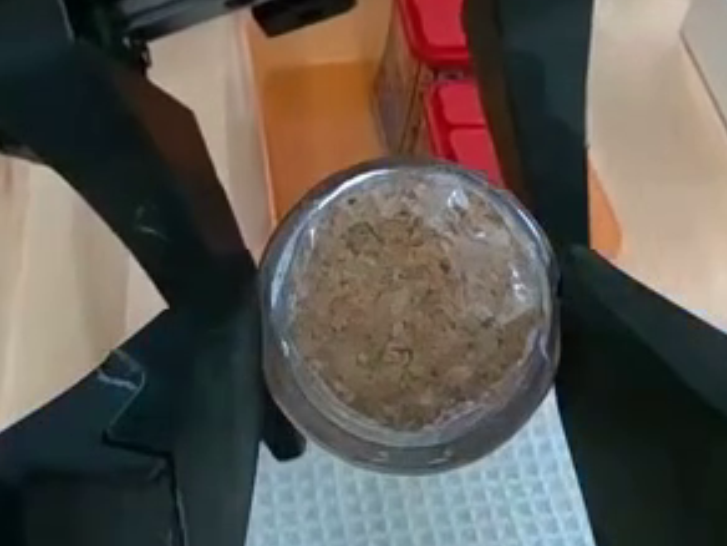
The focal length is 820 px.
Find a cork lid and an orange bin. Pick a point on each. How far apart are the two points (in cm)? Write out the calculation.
Cork lid: pixel (412, 310), depth ≈ 9.3 cm
Orange bin: pixel (327, 135), depth ≈ 40.1 cm
Difference in the image plane ≈ 3.1 cm
Depth difference = 40.1 - 9.3 = 30.8 cm
Total distance = sqrt(difference in the image plane^2 + depth difference^2) = sqrt(3.1^2 + 30.8^2) = 31.0 cm
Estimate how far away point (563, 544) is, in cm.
28.4
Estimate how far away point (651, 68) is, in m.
0.451
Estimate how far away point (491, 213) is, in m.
0.096
